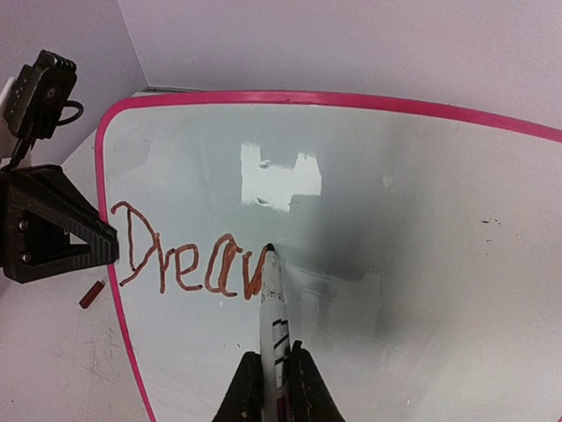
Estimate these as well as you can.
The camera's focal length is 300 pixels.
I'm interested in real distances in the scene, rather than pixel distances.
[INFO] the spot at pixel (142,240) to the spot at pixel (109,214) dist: 3 cm
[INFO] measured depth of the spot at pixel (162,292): 16 cm
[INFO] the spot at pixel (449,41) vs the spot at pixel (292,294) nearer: the spot at pixel (292,294)
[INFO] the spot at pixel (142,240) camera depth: 16 cm
